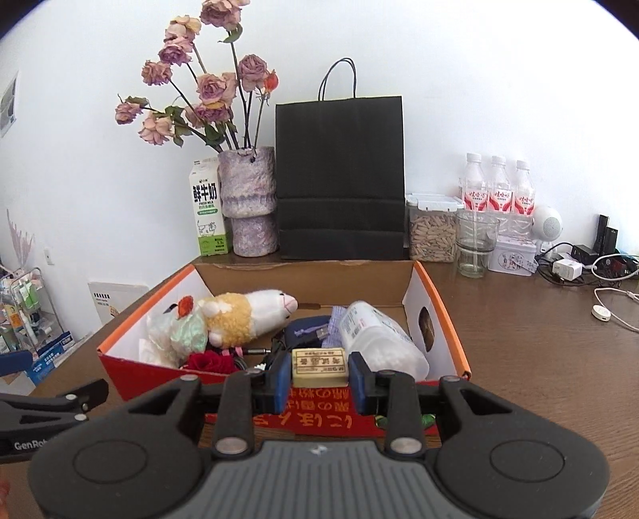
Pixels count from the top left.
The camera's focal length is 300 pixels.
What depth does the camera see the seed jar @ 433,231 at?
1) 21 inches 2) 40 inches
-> 1)
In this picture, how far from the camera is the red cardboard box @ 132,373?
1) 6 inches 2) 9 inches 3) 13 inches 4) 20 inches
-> 2)
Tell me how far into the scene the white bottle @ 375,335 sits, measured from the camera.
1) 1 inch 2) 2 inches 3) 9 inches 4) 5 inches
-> 3)
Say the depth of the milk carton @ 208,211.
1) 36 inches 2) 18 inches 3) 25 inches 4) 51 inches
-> 3)
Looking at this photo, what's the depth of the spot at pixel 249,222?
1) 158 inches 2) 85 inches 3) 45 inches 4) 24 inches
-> 4)
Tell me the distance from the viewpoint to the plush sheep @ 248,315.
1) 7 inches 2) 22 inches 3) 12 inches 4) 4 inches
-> 3)
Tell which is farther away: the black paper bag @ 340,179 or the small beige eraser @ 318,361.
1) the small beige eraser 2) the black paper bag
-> 2)
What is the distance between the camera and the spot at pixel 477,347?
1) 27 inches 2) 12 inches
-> 2)
